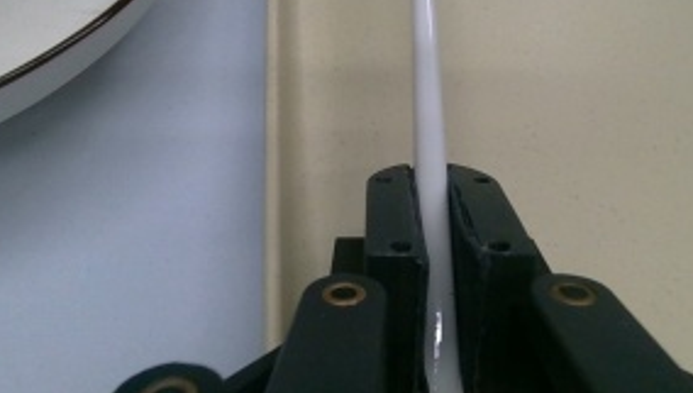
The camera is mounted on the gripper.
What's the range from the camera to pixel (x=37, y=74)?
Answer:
Somewhere near 0.095 m.
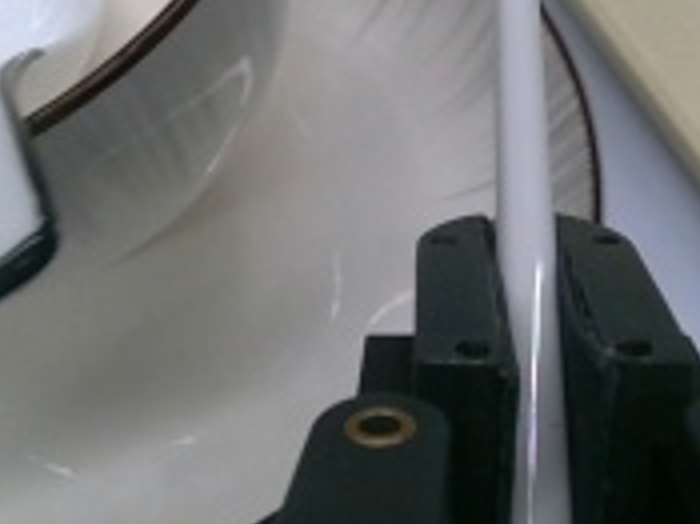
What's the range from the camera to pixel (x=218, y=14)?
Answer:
Somewhere near 0.113 m.
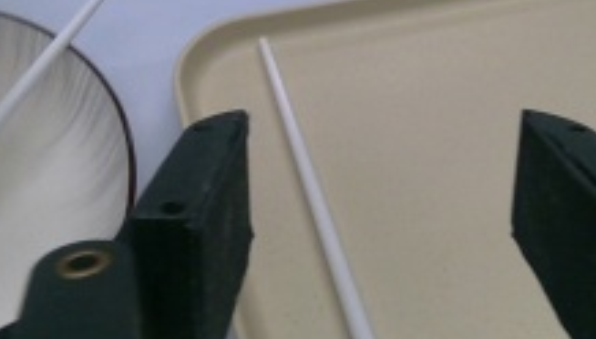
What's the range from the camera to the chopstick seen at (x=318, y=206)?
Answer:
Somewhere near 0.195 m.
